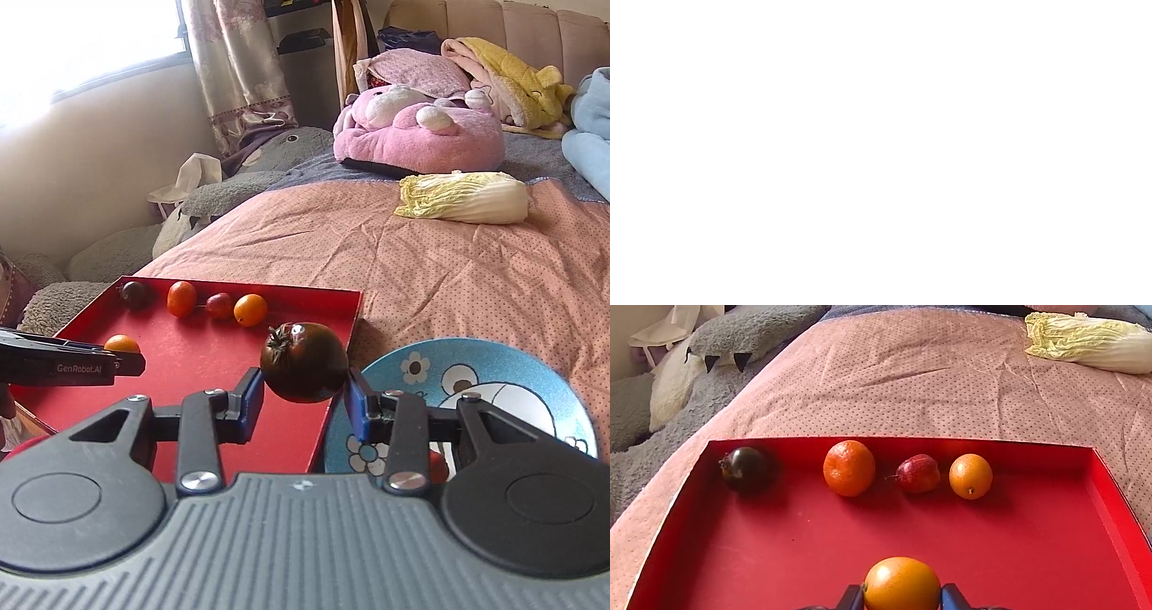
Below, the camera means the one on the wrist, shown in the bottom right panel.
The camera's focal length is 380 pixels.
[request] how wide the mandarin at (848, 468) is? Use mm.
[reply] 39
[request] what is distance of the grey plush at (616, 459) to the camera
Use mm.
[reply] 632
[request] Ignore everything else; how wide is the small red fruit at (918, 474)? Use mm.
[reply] 33
